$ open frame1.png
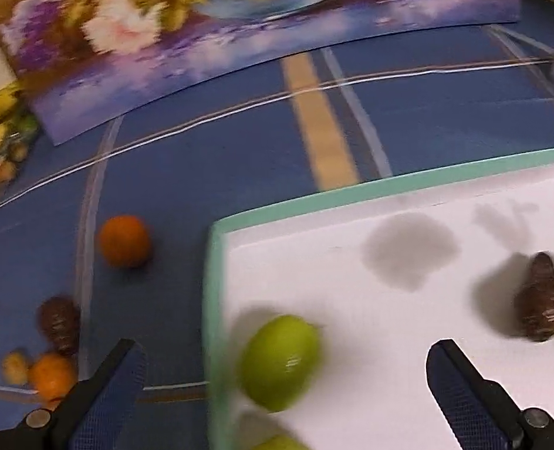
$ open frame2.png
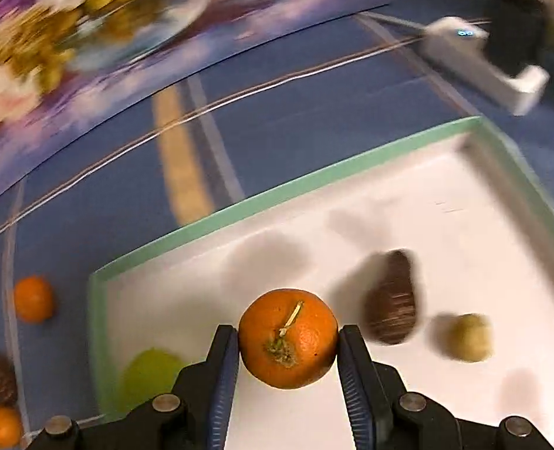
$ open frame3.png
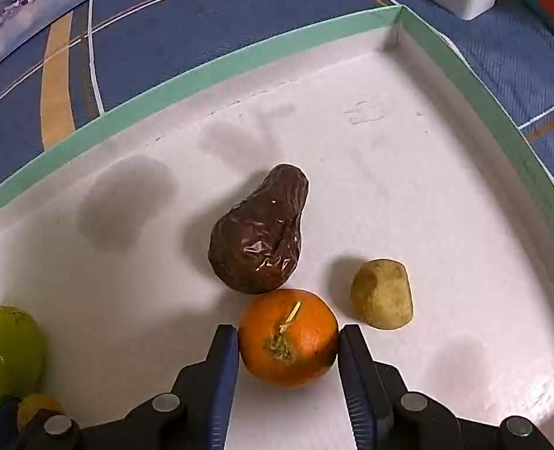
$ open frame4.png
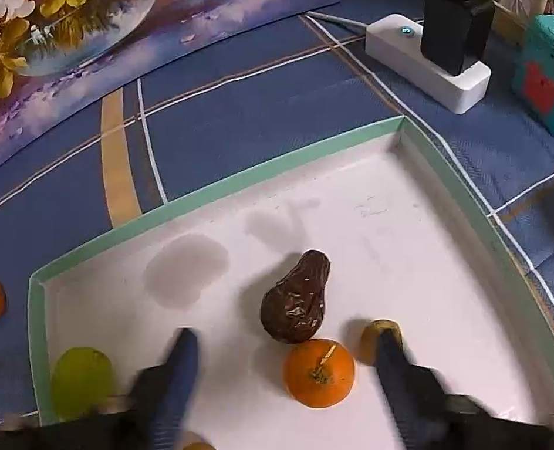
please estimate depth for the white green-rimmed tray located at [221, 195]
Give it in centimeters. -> From the lens, the white green-rimmed tray located at [221, 195] is about 23.0cm away.
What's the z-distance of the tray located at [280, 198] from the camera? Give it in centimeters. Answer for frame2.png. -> The tray located at [280, 198] is at a depth of 22.6cm.
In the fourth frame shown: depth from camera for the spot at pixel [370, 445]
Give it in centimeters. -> The spot at pixel [370, 445] sits 16.0cm from the camera.
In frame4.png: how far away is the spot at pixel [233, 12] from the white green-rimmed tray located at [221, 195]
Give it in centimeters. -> The estimated distance from the spot at pixel [233, 12] to the white green-rimmed tray located at [221, 195] is 23.3cm.
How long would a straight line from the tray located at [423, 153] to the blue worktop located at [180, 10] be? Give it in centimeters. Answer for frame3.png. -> A string stretched from the tray located at [423, 153] to the blue worktop located at [180, 10] would measure 19.1cm.
